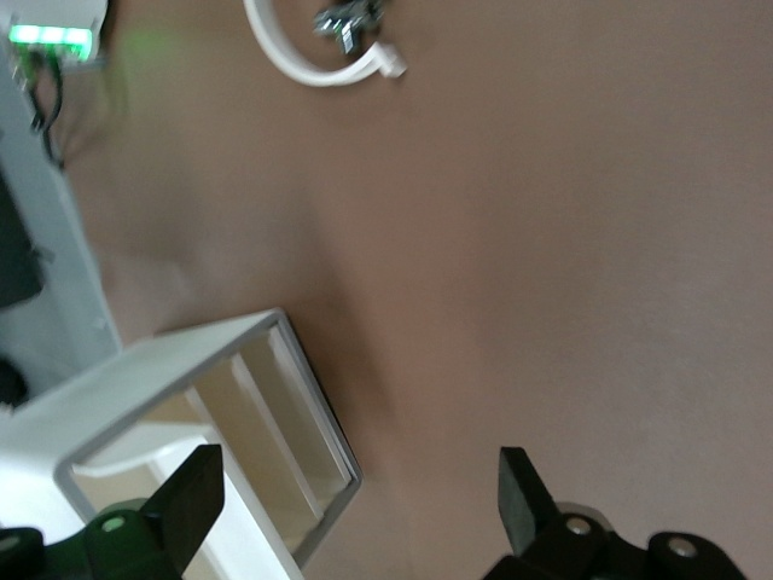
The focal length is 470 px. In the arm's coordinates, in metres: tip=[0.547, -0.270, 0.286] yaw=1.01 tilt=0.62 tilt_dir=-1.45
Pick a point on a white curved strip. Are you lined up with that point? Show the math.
White curved strip: at (382, 59)
Where the gripper would land if lowered vertically: (544, 230)
Offset right in the image ≈ -0.140 m
Offset up in the image ≈ 0.131 m
Image right, in the arm's axes = (cos(yaw), sin(yaw)) = (cos(1.01), sin(1.01)) = (0.532, 0.847)
Image up, in the arm's axes = (-sin(yaw), cos(yaw)) = (-0.847, 0.532)
Move = offset right · image right + offset up · image up = -0.140 · (0.532, 0.847) + 0.131 · (-0.847, 0.532) = (-0.185, -0.049) m
New position = tip + move = (0.547, -0.270) + (-0.185, -0.049) = (0.362, -0.319) m
Length of the move = √((-0.185)² + (-0.049)²) = 0.191 m
Lined up (within 0.02 m)? 0.191 ≥ 0.02, so no
